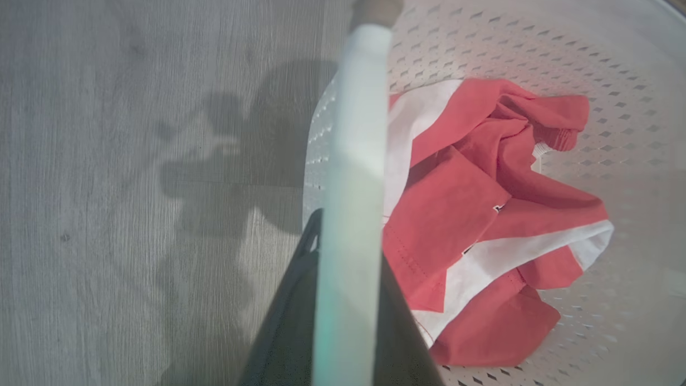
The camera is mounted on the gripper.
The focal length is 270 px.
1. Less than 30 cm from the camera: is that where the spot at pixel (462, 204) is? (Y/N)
Y
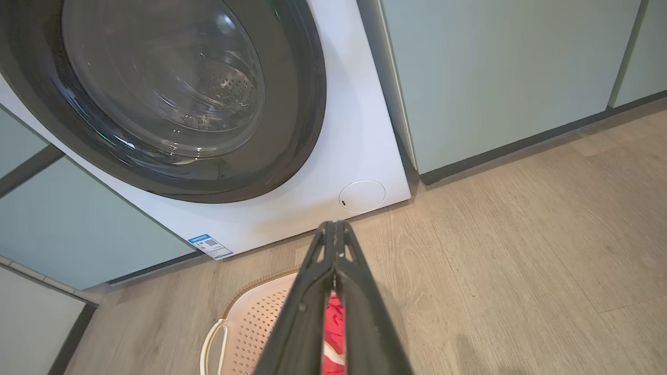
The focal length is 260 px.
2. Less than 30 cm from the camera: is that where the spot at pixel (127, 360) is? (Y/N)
N
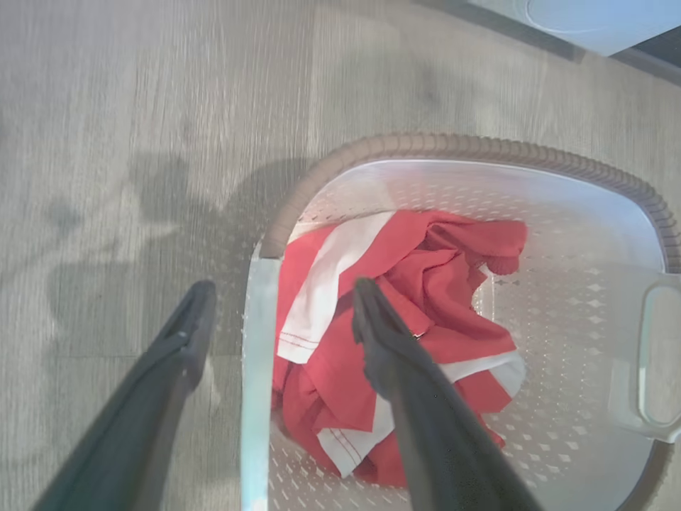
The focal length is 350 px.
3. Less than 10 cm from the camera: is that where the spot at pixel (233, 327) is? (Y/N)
N
